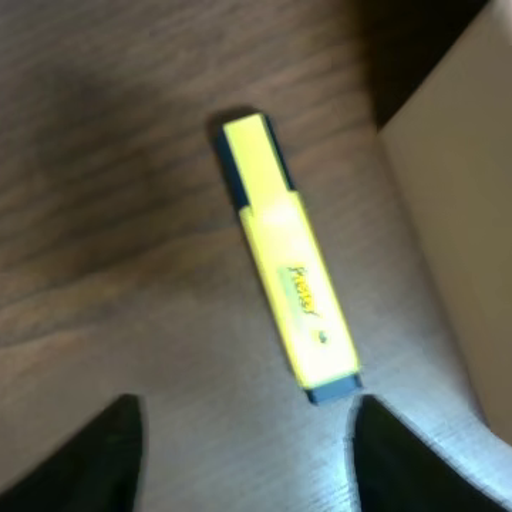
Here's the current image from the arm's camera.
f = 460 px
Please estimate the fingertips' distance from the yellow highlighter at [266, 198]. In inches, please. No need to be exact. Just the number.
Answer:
4
